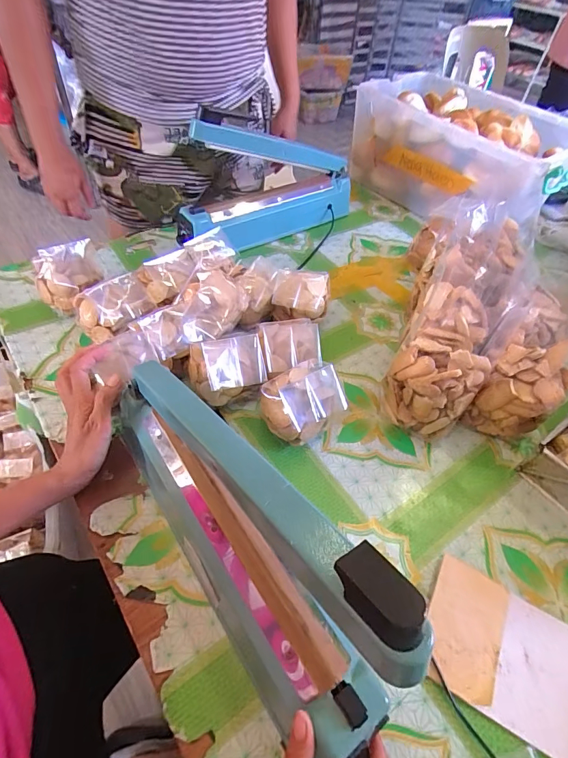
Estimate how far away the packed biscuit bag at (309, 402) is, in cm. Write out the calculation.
Opposite edges: (265, 422), (341, 383)
True size ≈ 11.0 cm
Size in the image = √((341 − 265)² + (422 − 383)²) = 85 px
Focal length ≈ 400 px
Depth = focal length × true size ÷ size in the image = 400 × 11.0 ÷ 85 = 51.8 cm
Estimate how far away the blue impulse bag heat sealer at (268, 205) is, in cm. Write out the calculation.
Opposite edges: (179, 210), (349, 210)
True size ≈ 32.9 cm
Size in the image = 349 − 179 = 170 px
Depth = focal length × true size ÷ size in the image = 400 × 32.9 ÷ 170 = 77.4 cm
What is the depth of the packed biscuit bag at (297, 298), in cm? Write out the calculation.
Opposite edges: (272, 295), (329, 295)
True size ≈ 9.1 cm
Size in the image = 329 − 272 = 57 px
Depth = focal length × true size ÷ size in the image = 400 × 9.1 ÷ 57 = 63.9 cm
